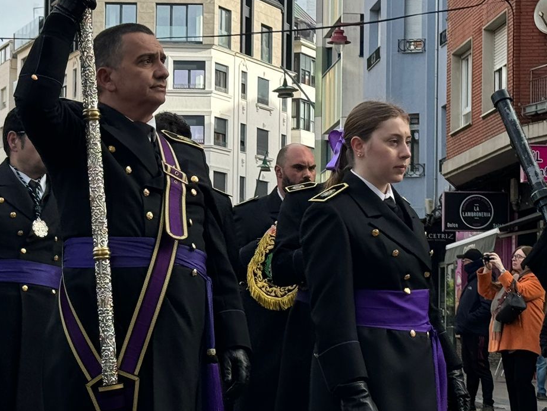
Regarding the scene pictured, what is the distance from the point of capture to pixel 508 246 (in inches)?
1379

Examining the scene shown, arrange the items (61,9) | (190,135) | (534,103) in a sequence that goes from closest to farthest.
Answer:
1. (61,9)
2. (190,135)
3. (534,103)

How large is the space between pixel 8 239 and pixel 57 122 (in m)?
2.38

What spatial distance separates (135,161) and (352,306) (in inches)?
40.8

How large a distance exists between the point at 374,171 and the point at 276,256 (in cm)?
119

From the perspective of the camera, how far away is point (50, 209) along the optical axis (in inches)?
297

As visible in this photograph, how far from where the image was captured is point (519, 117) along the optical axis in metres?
31.4

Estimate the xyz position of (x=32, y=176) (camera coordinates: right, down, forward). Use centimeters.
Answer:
(-114, -14, 764)

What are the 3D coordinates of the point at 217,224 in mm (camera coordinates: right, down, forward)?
(-195, 66, 5626)

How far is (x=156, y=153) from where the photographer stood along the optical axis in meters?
5.46

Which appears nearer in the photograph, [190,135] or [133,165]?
[133,165]

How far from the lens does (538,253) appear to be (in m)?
6.46

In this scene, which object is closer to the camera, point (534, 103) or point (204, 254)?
point (204, 254)

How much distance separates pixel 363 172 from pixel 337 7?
156ft

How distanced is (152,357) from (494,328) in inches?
413

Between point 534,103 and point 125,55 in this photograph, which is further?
point 534,103

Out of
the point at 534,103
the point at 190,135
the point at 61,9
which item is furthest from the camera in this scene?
the point at 534,103

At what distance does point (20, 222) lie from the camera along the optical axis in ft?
24.4

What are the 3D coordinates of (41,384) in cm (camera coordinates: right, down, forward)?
(-106, 82, 734)

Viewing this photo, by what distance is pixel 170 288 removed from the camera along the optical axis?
5261mm

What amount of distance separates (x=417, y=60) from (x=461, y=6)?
8598 mm

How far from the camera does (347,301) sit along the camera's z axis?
586 centimetres

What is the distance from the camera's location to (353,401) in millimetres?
5693
